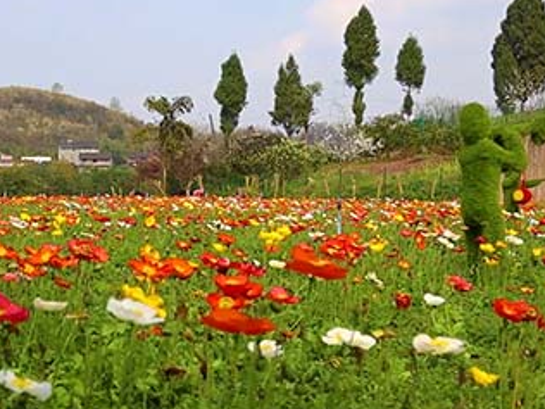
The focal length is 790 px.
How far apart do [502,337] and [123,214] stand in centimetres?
527

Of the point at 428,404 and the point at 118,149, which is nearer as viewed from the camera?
the point at 428,404

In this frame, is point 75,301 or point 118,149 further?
point 118,149

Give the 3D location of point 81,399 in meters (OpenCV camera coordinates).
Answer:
(-0.56, 0.58, 2.30)

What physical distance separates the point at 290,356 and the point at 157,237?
3.23m

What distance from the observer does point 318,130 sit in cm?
4937

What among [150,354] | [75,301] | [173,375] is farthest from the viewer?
[75,301]

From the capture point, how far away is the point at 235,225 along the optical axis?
6263 mm

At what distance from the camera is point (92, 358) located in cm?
239

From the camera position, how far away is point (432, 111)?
41.2 m

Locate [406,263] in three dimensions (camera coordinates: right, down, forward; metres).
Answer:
(0.70, 0.31, 4.30)

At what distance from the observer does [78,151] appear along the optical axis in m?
70.2

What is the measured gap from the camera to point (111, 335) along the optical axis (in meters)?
2.96

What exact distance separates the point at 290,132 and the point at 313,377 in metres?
43.4

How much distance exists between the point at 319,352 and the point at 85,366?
102cm

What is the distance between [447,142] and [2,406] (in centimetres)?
2910

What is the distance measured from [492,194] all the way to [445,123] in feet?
99.2

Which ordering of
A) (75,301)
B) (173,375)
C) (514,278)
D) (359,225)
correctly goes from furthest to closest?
1. (359,225)
2. (514,278)
3. (75,301)
4. (173,375)

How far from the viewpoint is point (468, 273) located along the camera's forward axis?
16.3 ft

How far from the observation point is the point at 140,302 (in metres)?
1.98

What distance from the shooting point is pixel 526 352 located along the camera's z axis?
3.09 m

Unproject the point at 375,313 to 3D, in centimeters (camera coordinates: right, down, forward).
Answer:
(47, 50, 372)
